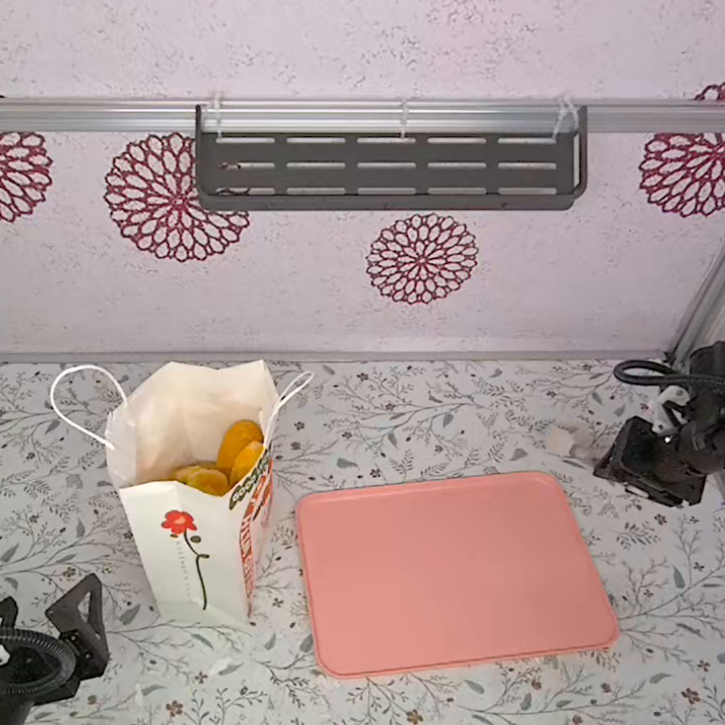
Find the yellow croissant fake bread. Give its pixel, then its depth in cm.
(240, 434), 95.3 cm
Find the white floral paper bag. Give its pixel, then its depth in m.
(200, 552), 0.836 m
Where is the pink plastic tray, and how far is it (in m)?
(428, 559), 0.996 m
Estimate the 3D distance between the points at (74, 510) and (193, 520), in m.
0.332
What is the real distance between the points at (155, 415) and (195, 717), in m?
0.355
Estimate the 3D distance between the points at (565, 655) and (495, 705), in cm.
11.0
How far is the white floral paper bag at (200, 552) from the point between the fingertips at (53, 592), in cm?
19.6
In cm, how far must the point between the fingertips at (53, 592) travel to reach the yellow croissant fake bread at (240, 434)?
34.4
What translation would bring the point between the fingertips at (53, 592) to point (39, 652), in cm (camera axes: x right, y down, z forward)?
2.3, 2.3, -10.6
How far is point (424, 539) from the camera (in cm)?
101.3
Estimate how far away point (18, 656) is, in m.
0.573
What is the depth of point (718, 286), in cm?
115.2
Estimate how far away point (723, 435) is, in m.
0.667
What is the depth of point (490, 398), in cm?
119.4
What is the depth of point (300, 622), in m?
0.946
